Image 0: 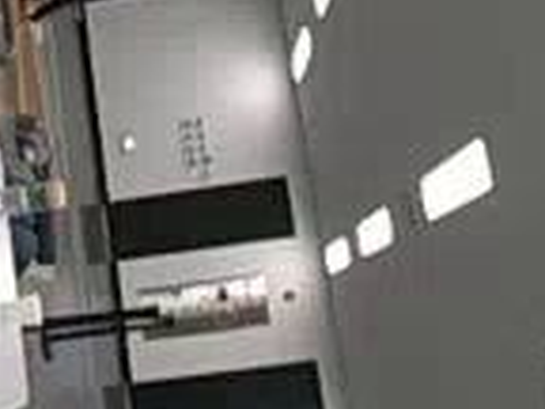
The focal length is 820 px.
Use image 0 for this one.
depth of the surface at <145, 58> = 7.95 meters
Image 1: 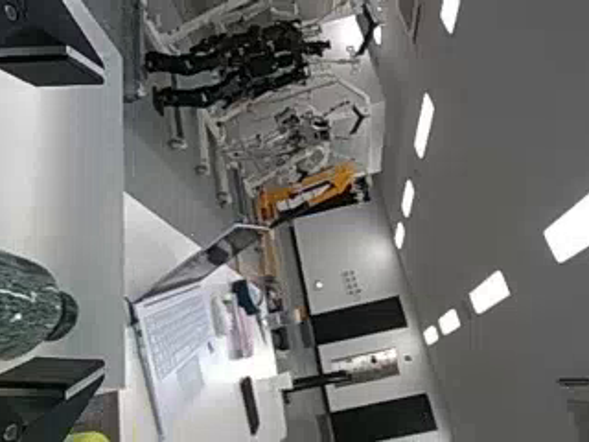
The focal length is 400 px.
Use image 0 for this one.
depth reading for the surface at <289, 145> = 8.25 meters
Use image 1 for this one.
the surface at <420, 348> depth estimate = 7.40 meters
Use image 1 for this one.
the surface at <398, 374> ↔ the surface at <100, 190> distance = 7.73 meters
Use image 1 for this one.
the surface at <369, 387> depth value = 7.27 meters
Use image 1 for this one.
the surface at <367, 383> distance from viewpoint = 7.27 meters
